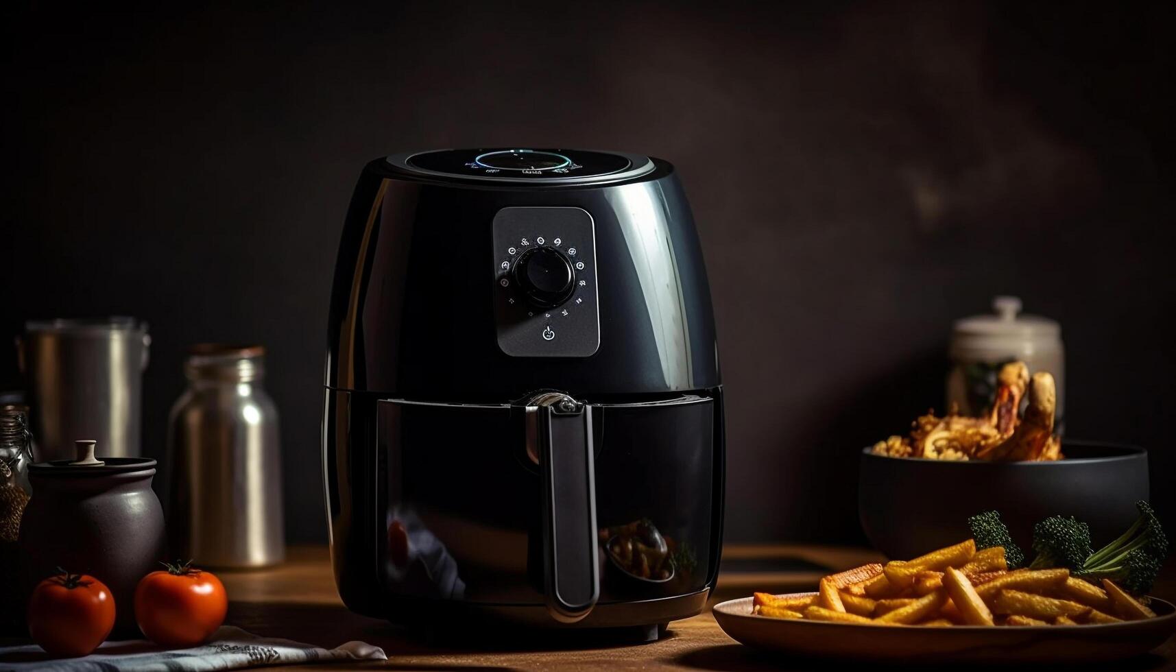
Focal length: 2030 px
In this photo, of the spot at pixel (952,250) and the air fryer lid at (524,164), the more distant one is the spot at pixel (952,250).
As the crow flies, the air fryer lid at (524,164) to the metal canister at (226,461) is 44 centimetres.
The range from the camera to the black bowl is 153 centimetres.
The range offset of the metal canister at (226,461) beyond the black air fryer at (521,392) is 35 centimetres.
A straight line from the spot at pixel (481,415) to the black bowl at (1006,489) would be 45 centimetres long.
